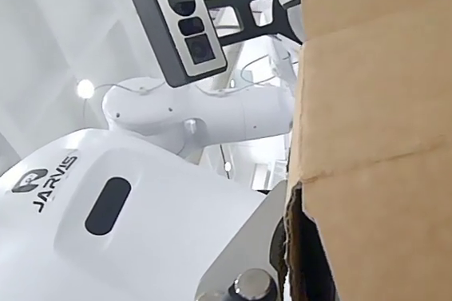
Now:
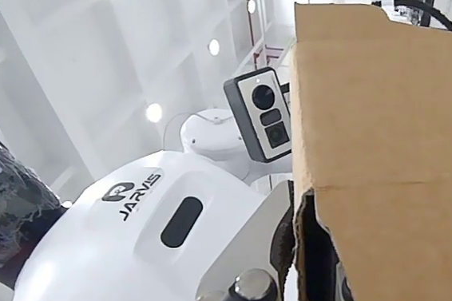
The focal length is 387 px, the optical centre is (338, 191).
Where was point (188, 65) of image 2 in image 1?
[117, 34]
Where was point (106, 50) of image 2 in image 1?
[21, 25]
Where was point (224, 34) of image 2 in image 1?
out of view
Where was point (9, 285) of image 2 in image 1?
out of view
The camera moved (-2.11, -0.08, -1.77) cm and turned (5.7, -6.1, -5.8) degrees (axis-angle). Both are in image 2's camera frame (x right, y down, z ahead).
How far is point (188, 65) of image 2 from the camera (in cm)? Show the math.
Same point in image 1: (117, 34)
Lens distortion: too large to triangulate
Depth ≈ 511.9 cm
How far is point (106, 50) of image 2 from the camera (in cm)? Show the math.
Same point in image 1: (21, 25)
Lens distortion: too large to triangulate
Depth ≈ 393.0 cm
